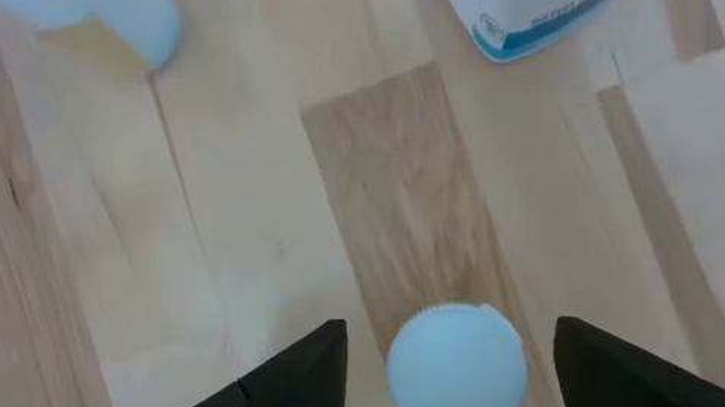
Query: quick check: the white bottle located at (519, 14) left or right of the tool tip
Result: right
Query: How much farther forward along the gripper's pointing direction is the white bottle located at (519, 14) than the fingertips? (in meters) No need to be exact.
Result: 0.04
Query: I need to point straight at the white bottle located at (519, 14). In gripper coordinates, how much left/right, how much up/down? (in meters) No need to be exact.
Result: right 0.02; up 0.07
